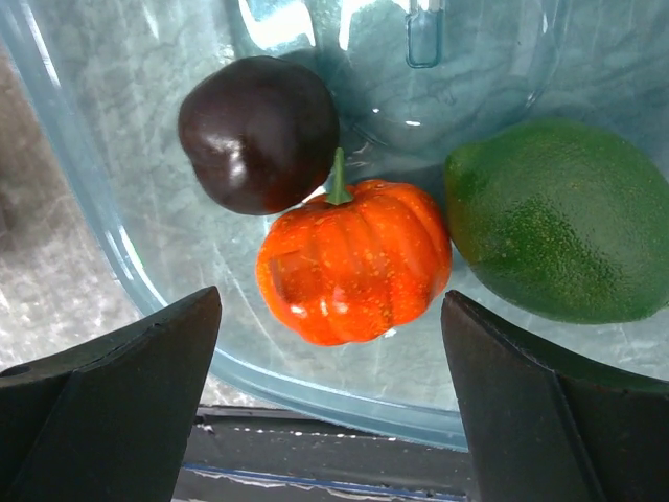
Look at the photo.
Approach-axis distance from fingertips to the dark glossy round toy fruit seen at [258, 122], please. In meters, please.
0.047
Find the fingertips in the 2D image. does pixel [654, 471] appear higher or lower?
Lower.
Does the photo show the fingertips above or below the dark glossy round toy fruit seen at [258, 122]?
Below.
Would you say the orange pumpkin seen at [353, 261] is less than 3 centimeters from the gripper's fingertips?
Yes.
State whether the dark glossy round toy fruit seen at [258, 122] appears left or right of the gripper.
left
